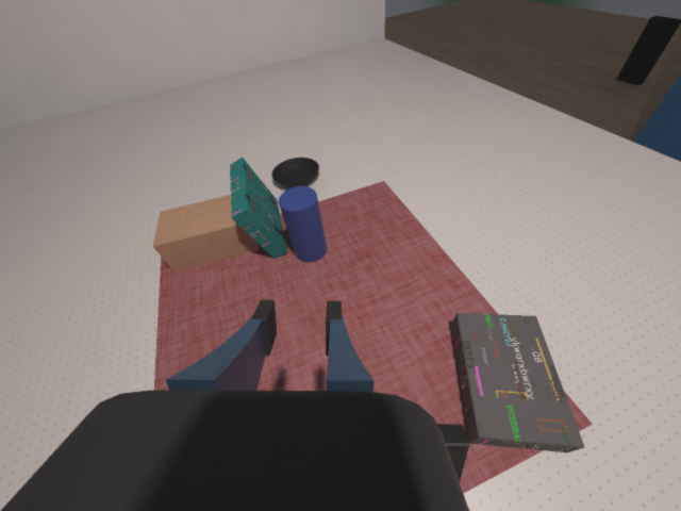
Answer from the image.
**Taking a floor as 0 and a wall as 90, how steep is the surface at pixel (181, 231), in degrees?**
0

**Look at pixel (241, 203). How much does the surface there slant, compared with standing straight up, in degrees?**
73

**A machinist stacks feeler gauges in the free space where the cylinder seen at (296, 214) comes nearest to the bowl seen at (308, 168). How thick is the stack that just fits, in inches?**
4.1

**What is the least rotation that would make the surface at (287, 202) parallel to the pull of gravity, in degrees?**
89

